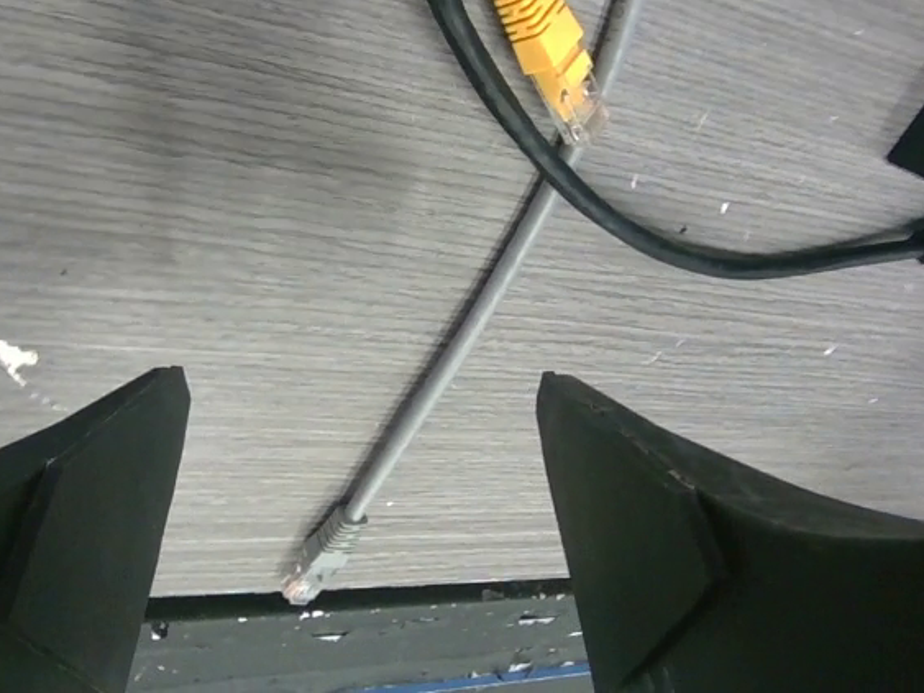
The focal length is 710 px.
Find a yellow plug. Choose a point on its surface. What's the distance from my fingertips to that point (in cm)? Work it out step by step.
Where the fingertips would meet: at (357, 388), depth ~ 14.9 cm
Yellow plug: at (544, 28), depth ~ 14.7 cm
Ahead = object depth - fingertip depth = 14.7 - 14.9 = -0.2 cm
Right of the fingertips ~ 3.9 cm
Down from the fingertips ~ -7.5 cm
Total distance = sqrt(ahead**2 + right**2 + down**2) = sqrt((-0.2)**2 + 3.9**2 + (-7.5)**2) = 8.5 cm
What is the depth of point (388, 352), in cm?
20.5
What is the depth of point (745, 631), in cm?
6.8
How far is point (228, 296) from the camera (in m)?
0.180
